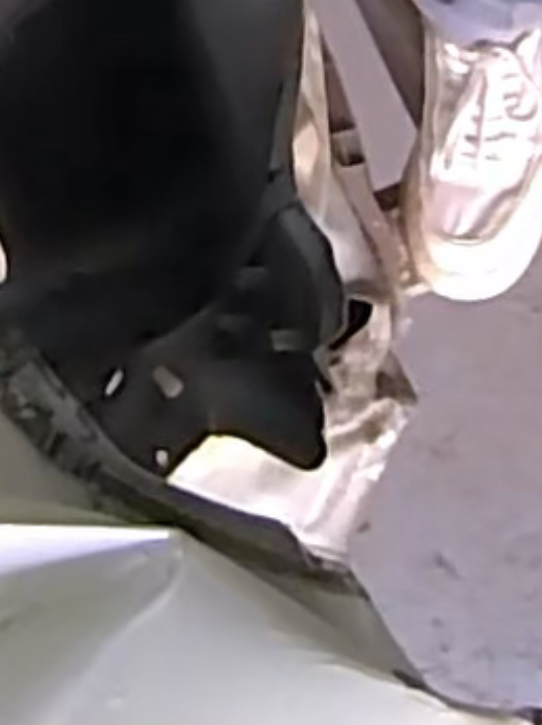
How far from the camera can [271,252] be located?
0.605 meters

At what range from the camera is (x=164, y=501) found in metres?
0.412

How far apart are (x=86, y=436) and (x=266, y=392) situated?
15.7cm

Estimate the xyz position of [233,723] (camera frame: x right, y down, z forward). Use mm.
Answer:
(-10, 92, 353)

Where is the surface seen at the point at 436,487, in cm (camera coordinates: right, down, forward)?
(17.3, 12.8, 140.7)

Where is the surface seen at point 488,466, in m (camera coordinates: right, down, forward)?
(0.232, 0.109, 1.432)

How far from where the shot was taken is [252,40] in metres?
0.788

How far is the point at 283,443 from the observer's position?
54.9 cm

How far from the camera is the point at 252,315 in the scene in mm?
604

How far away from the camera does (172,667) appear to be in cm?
35.3

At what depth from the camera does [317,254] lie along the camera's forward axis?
21.75 inches

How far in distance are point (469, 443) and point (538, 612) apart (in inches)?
7.29

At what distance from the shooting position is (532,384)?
4.833ft

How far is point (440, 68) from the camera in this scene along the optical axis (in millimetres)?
895

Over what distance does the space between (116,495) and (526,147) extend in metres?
0.584
